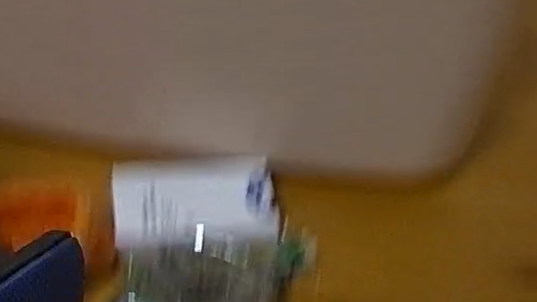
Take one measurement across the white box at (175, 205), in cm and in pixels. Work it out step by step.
Physical size ≈ 6.0 cm
Endpoints: (112, 209), (275, 201)
Size in pixels = √((275 − 112)² + (209 − 201)²) = 163 px
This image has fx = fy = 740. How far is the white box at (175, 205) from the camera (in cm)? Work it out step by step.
Distance from the camera = focal length × physical size / size in pixels = 740 × 6.0 / 163 = 27.2 cm
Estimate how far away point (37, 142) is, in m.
0.288
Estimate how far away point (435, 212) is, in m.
0.291
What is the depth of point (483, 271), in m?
0.271
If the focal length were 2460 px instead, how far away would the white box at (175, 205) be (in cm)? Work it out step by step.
Distance from the camera = focal length × physical size / size in pixels = 2460 × 6.0 / 163 = 90.6 cm
